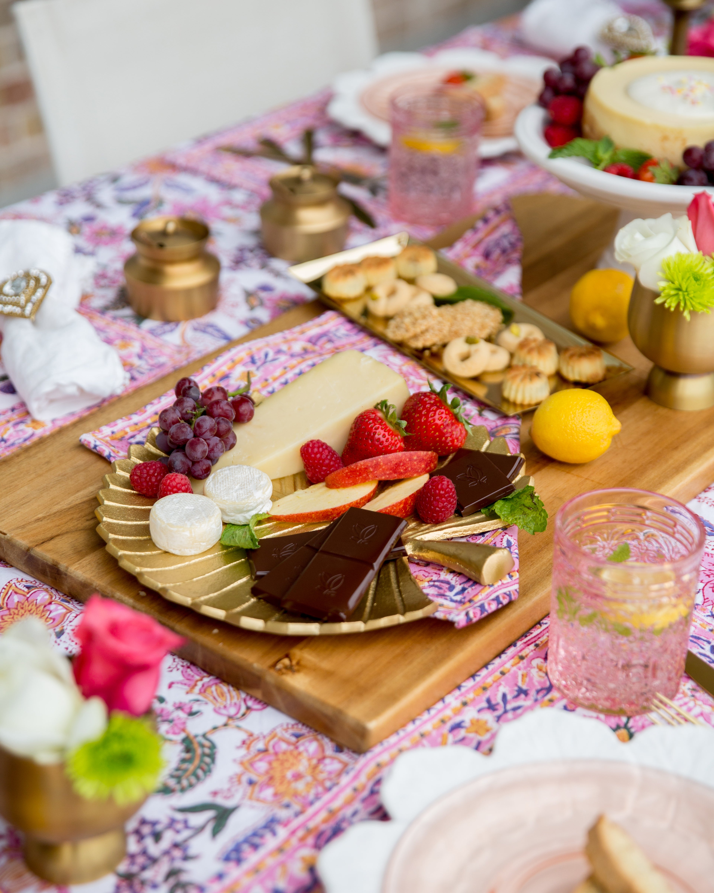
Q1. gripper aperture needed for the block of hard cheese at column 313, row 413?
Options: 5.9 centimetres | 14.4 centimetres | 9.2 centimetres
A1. 5.9 centimetres

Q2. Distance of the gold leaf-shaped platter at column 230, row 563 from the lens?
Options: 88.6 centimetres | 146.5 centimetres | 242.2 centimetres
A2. 88.6 centimetres

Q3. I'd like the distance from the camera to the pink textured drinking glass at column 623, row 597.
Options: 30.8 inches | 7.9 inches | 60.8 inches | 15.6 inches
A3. 30.8 inches

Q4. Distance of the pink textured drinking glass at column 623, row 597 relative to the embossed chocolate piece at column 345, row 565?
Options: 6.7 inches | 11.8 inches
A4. 6.7 inches

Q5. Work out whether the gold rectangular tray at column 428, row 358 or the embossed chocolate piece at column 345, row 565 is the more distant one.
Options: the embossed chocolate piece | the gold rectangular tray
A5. the gold rectangular tray

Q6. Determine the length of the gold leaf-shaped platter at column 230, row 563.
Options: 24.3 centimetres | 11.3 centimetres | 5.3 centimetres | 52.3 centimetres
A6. 24.3 centimetres

